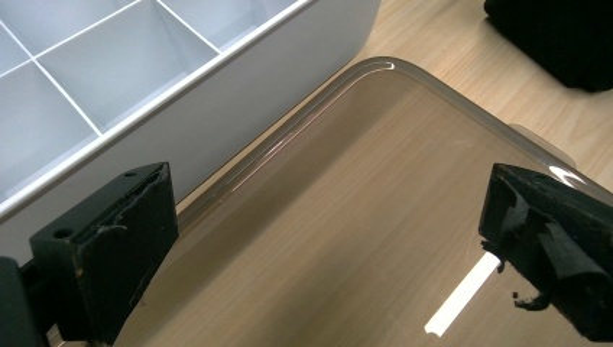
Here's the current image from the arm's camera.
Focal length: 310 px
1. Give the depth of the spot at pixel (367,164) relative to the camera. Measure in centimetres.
18.3 cm or so.
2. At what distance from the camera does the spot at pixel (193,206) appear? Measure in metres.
Around 0.170 m.
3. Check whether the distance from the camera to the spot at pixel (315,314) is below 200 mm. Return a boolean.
True
